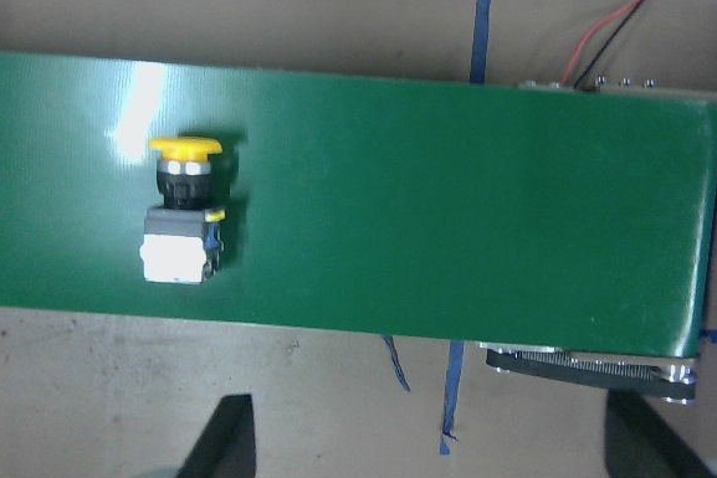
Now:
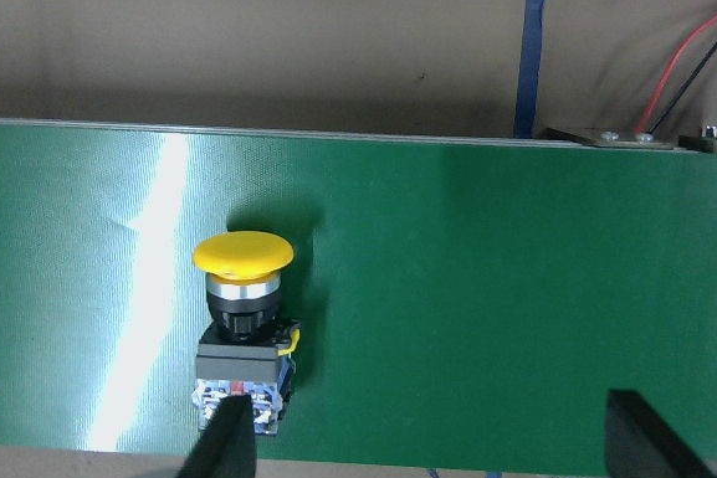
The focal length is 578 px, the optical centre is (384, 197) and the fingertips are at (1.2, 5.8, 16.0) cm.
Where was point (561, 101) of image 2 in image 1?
[503, 74]
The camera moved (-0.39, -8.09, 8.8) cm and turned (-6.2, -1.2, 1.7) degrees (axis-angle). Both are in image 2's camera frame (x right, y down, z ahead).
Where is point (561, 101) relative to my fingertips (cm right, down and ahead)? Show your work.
Match in image 1: (503, 74)
Lens distortion: small
Without the rotation = (503, 74) rotated by (6.2, 1.2, -1.7) degrees = (515, 2)
Disparity in y = 2 − 101 = -99 px
Pixels from centre = 2 − 197 = -195 px
Depth = (focal length × move down − pixels from centre × move ahead) ÷ disparity = (578 × (-8.09) − (-195) × 8.8) ÷ (-99) = (-4676.02 − (-1716)) ÷ (-99) = -2960.02 ÷ (-99) = 29.9 cm
Right of the camera = (x − centre x) × depth ÷ focal length = (561 − 384) × 29.9 ÷ 578 = 9.2 cm
Down from the camera = (y − centre y) × depth ÷ focal length = (101 − 197) × 29.9 ÷ 578 = -5.0 cm
Offset = (right, down, depth) − fingertips = (9.2, -5.0, 29.9) − (1.2, 5.8, 16.0) = (8.0, -10.8, 13.9) cm
Between the fingers? no
